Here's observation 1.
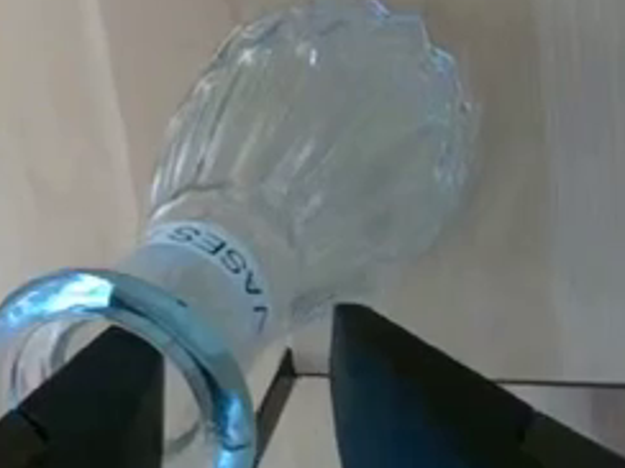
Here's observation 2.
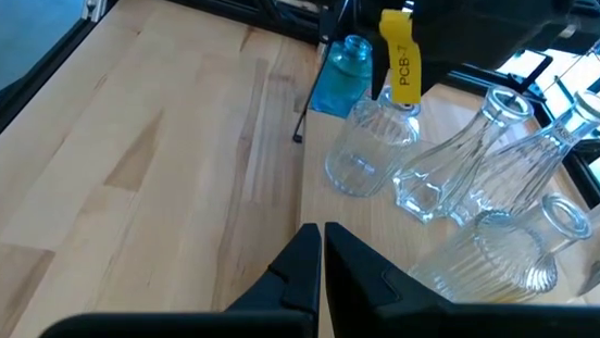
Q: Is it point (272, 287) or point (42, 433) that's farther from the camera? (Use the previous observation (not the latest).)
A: point (272, 287)
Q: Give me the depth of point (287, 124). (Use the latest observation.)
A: 44.3 centimetres
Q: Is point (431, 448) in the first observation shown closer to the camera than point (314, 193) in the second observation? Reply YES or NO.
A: YES
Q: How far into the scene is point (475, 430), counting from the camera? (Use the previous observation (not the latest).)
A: 7.5 centimetres
